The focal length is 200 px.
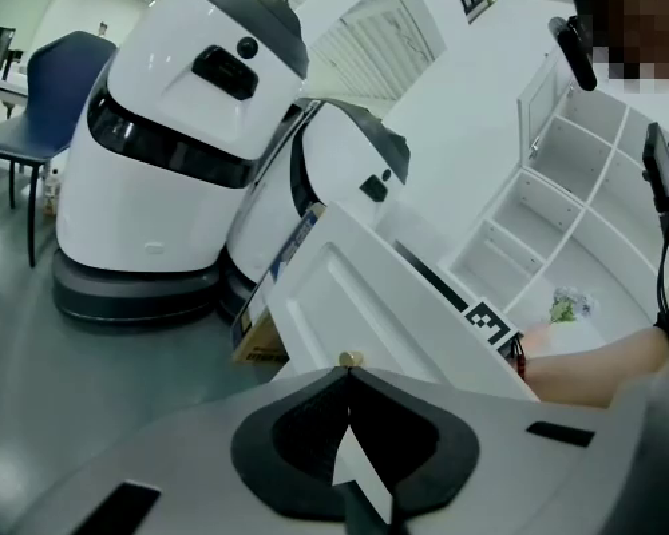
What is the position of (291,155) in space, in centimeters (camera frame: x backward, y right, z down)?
(-71.4, -17.1, -42.9)

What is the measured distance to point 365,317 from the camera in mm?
208

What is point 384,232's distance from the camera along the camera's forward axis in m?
1.131

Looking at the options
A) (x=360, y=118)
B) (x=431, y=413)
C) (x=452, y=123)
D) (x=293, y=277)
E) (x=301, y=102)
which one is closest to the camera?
(x=431, y=413)

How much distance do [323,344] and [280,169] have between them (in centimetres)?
71.2

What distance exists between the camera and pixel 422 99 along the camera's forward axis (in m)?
1.130

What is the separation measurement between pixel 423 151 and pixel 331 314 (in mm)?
1255

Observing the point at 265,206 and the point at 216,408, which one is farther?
the point at 265,206

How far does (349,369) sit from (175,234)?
63.0cm

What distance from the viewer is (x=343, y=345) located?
22.1 centimetres

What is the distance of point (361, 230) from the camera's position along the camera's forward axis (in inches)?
9.30

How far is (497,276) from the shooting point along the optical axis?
0.704 m

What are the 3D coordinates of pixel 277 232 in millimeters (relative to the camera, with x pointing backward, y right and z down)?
(-729, -210, -131)

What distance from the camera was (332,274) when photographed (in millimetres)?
254

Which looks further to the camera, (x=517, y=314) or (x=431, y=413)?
(x=517, y=314)

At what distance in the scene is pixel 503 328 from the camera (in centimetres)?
17.9

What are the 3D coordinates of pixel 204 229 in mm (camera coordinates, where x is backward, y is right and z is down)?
(-571, -408, -119)

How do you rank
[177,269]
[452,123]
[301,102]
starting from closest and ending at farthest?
[177,269]
[301,102]
[452,123]

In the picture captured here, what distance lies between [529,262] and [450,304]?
0.693 metres

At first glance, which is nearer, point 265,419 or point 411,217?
point 265,419

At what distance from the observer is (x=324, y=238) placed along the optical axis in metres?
0.276

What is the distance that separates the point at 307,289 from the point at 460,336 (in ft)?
0.657

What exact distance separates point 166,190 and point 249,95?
1.029 feet
